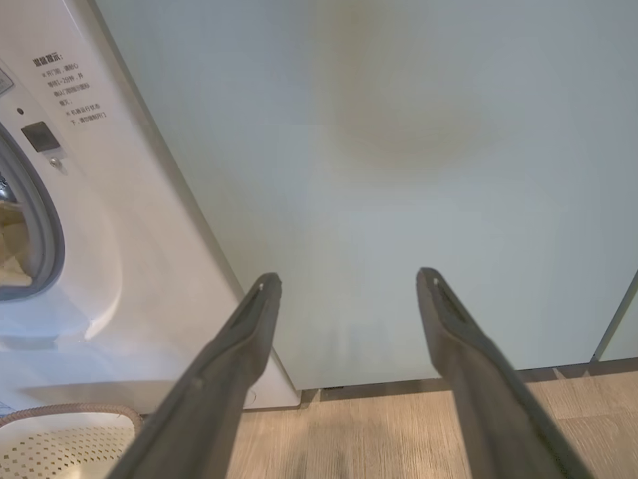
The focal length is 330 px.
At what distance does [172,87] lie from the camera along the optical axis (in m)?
0.23

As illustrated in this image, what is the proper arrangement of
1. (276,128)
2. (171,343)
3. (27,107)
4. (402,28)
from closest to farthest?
(402,28), (276,128), (27,107), (171,343)

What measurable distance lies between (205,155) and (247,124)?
0.143ft

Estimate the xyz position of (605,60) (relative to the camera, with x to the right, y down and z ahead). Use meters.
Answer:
(0.195, -0.123, 0.199)

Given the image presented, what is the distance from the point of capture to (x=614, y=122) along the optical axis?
22.3 cm

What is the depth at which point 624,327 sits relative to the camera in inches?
14.67

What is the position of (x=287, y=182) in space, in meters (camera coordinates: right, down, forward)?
(-0.025, -0.046, 0.273)

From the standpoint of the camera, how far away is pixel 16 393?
1.831 feet

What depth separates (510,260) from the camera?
0.31 m

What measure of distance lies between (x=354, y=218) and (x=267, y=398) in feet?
1.21

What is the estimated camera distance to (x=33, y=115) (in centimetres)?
27.2

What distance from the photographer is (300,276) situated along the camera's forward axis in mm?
342

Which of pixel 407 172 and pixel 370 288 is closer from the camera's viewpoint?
pixel 407 172

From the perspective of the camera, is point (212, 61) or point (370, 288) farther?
point (370, 288)

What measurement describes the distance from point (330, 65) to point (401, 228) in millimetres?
149

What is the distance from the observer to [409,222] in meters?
0.29

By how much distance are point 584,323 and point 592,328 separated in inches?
0.73

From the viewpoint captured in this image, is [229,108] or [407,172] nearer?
[229,108]

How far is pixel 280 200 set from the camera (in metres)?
0.28

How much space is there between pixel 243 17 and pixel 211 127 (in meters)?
0.08

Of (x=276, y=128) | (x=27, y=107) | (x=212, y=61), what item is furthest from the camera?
(x=27, y=107)

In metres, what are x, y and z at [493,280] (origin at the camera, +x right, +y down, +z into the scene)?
(0.185, 0.044, 0.333)

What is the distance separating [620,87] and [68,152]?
0.43m
